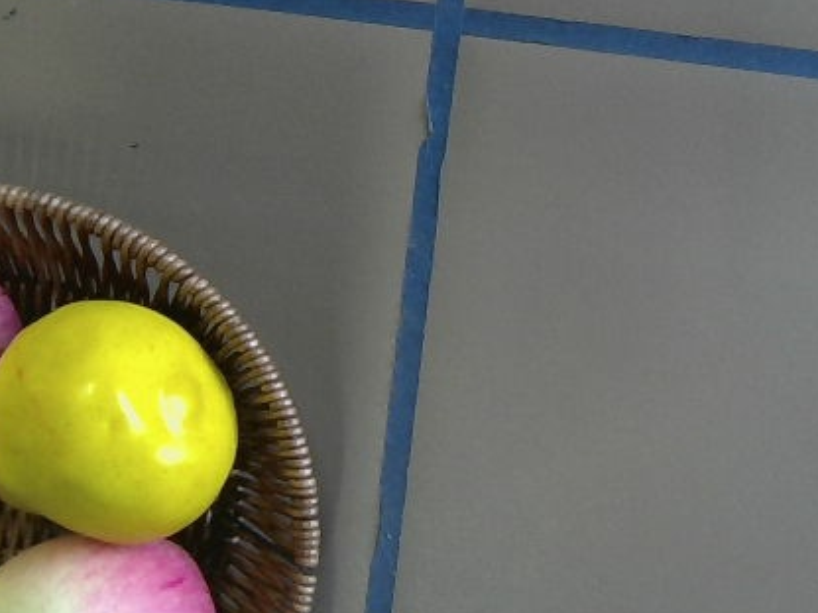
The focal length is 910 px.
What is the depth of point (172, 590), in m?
0.291
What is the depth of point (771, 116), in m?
0.342
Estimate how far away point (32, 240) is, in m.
0.306
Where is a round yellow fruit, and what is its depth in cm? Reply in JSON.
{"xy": [109, 423], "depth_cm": 26.5}
